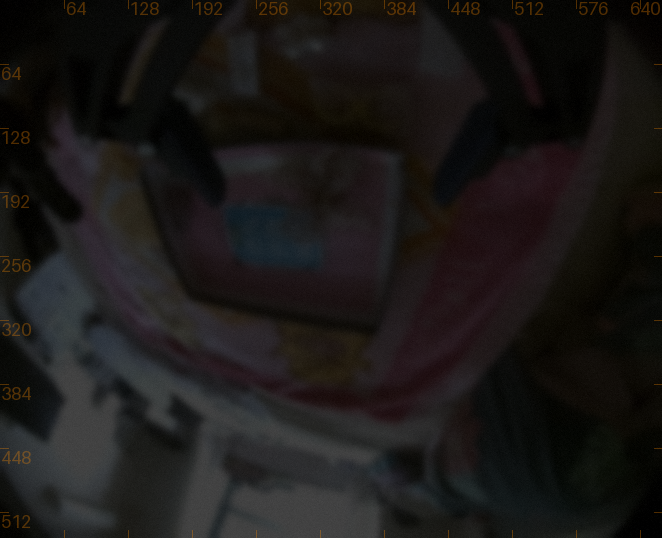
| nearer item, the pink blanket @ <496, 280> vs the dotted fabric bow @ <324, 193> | dotted fabric bow |
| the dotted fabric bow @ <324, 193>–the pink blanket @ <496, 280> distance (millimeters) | 224 |
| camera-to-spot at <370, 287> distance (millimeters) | 312 |
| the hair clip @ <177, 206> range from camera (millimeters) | 267 |
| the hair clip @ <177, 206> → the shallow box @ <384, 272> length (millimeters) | 265 |
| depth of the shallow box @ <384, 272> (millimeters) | 282 |
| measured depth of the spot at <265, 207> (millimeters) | 268 |
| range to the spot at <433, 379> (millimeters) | 399 |
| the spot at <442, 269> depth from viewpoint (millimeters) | 273 |
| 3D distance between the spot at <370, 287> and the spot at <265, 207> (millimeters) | 156 |
